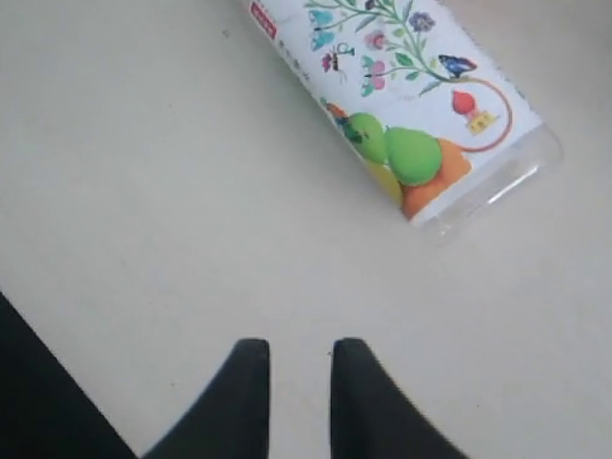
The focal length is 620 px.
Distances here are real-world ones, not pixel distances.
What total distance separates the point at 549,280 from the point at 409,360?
71mm

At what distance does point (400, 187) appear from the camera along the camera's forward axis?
0.760 ft

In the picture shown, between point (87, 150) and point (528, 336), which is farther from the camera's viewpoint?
point (87, 150)

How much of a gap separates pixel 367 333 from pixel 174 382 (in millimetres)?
101

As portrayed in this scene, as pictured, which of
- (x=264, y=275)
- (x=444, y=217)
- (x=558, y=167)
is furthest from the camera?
(x=264, y=275)

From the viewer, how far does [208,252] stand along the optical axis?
0.311 metres

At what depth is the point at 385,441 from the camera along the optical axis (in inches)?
3.20

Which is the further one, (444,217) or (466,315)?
(466,315)

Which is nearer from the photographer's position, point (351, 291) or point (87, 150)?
point (351, 291)

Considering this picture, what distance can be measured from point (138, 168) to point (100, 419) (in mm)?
130

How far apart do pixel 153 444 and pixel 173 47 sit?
20.2 centimetres

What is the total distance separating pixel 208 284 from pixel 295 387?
0.216 ft

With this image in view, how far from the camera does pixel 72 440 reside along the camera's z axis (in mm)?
326

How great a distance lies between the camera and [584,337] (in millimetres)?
272

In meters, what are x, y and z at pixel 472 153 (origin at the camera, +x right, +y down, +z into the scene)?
(0.059, -0.027, 0.220)

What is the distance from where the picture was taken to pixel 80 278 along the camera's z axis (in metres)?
0.327

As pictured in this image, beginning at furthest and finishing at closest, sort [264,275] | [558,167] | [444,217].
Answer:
[264,275]
[558,167]
[444,217]

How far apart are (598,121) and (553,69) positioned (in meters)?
0.030

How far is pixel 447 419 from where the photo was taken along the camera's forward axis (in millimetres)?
284

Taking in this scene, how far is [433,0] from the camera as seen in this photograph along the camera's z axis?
231mm

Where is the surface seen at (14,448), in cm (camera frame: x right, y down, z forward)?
(-15.4, 11.5, 33.3)

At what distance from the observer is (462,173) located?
0.221m

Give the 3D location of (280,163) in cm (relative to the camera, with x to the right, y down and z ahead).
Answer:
(-1.2, -3.3, 30.4)
